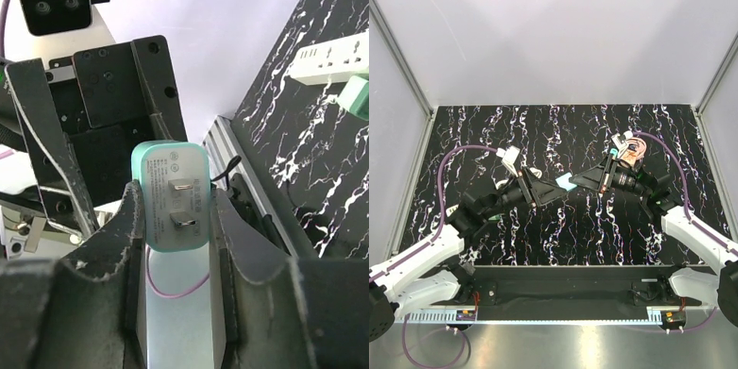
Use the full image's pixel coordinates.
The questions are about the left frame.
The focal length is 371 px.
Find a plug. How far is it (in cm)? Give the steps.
Pixel: (171, 195)
Edge pixels: (169, 142), (181, 250)
Size in pixels = √((181 - 169)² + (250 - 142)²) = 109 px
Real size ≈ 4.1 cm
Depth = focal length × real size / size in pixels = 371 × 4.1 / 109 = 14.0 cm
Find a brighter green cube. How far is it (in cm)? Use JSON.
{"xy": [363, 95], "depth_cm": 42.2}
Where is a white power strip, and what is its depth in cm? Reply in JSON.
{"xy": [345, 57], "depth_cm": 46.4}
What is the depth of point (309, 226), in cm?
47.5
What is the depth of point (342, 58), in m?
0.467
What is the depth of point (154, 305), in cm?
84.5
